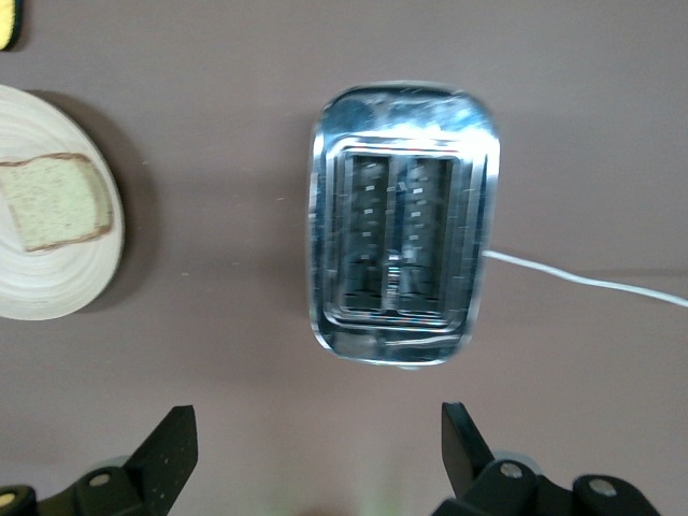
<question>Looking through the gripper camera, what's the vertical distance between the gripper's aim line and the toaster located at (403, 254) in inches?</question>
<answer>A correction of 1.6 in up.</answer>
<question>Forward distance along the gripper's axis, fingertips to the toaster located at (403, 254) in inches?</question>
<answer>8.1 in along the approach axis.</answer>
<question>Where does the toaster located at (403, 254) sit, left or right, with respect to the gripper?</question>
<answer>Right, that's it.</answer>
